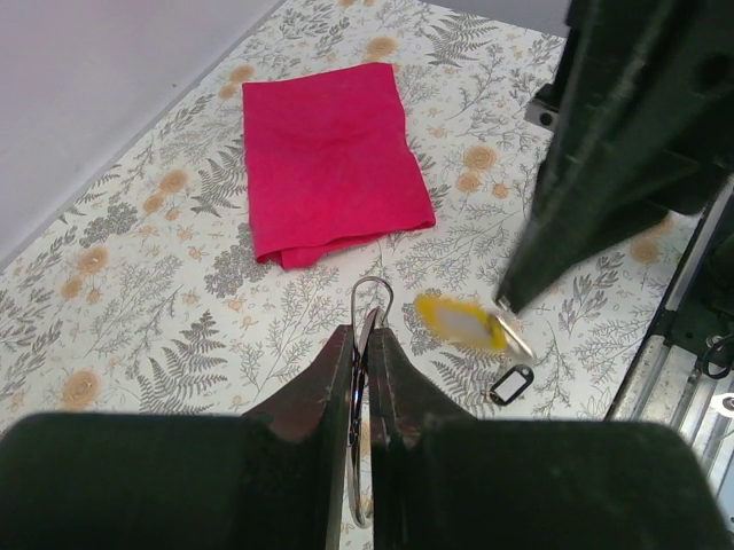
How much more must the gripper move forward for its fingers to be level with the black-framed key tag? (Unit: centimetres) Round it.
11 centimetres
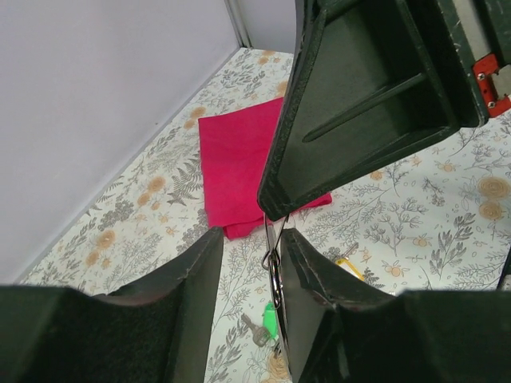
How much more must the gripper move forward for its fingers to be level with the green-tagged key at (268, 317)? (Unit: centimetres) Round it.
6 centimetres
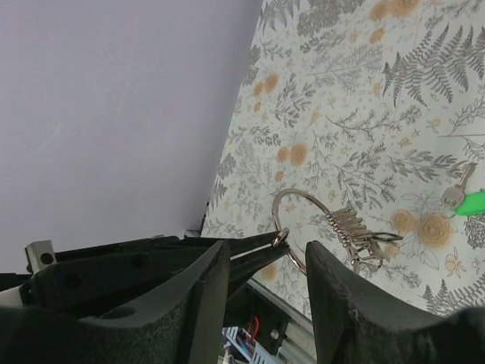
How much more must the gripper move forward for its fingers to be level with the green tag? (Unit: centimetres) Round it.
15 centimetres
